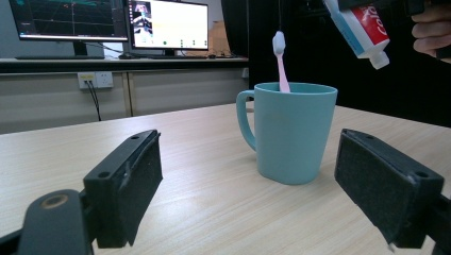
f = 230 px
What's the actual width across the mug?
0.106 m
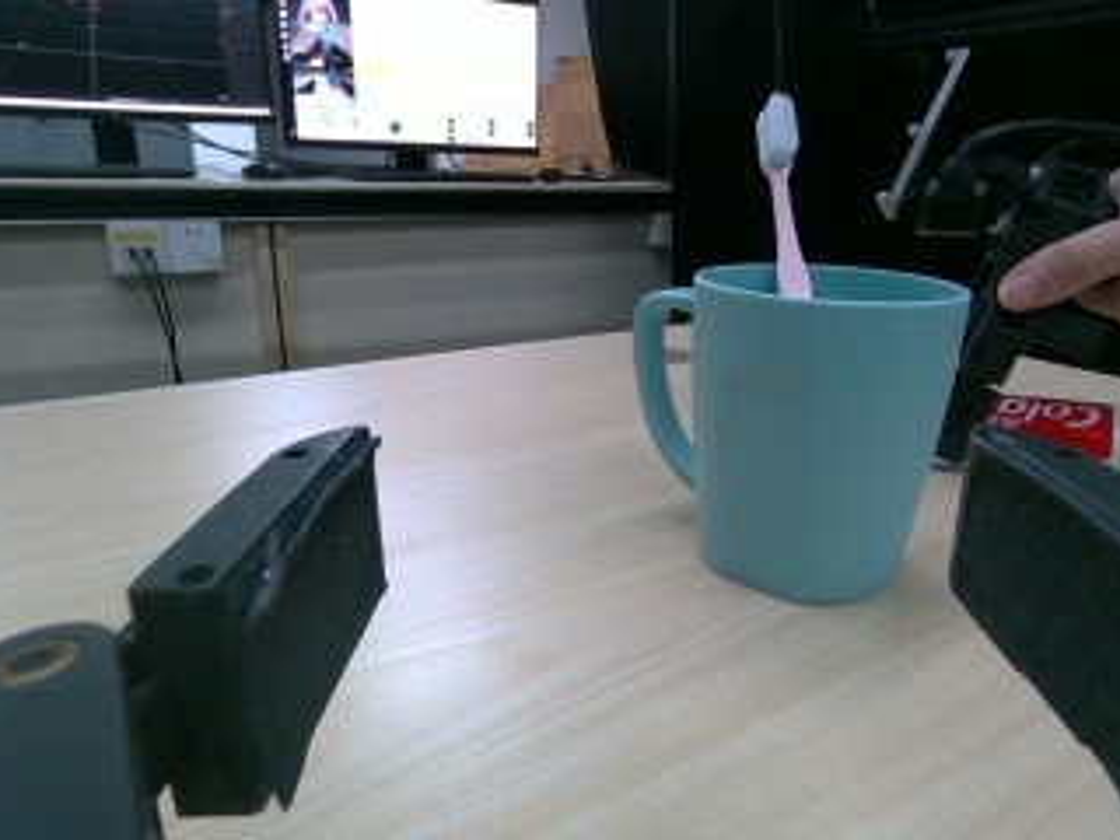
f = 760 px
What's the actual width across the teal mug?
0.107 m
